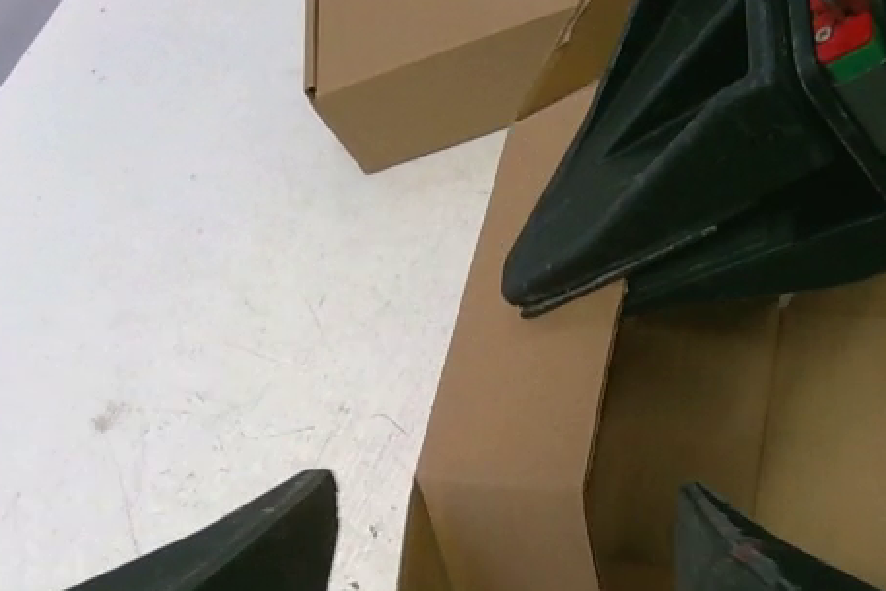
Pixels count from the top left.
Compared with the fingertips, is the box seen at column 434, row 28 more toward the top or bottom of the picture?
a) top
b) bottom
a)
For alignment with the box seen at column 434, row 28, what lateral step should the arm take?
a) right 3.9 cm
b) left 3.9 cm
b)
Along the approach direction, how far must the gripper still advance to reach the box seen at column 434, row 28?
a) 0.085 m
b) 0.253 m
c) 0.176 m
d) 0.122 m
b)
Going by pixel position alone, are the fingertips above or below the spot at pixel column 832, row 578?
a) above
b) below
a)
